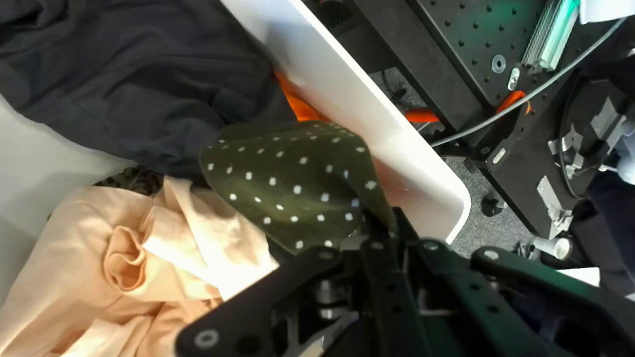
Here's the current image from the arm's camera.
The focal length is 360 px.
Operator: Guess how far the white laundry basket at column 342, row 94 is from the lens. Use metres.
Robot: It's about 0.314m away.
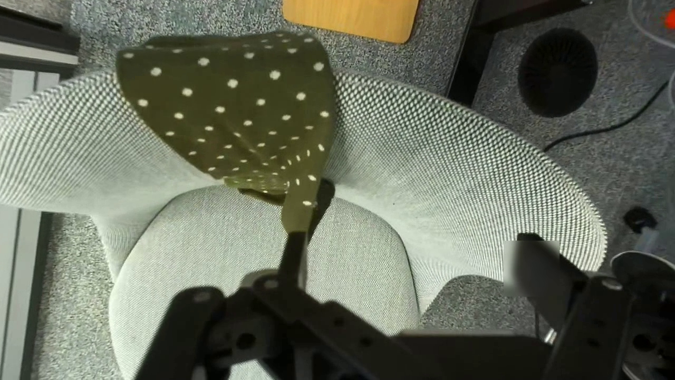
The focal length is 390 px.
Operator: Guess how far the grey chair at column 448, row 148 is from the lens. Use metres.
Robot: It's about 0.201m away.
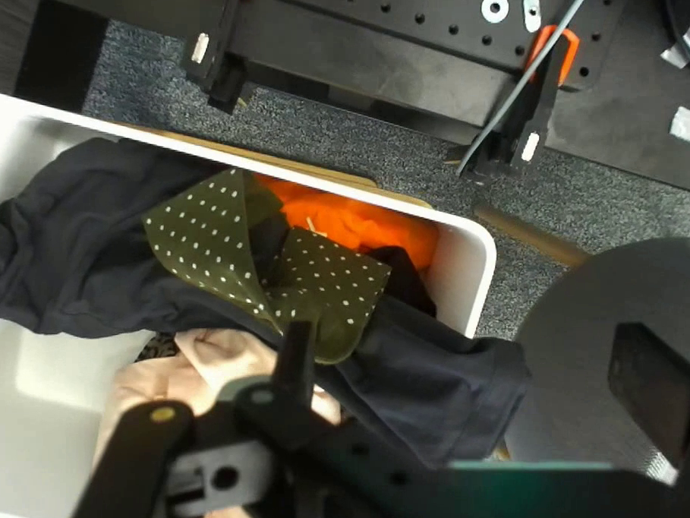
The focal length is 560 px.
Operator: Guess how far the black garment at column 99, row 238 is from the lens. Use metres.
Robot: It's about 0.435m away.
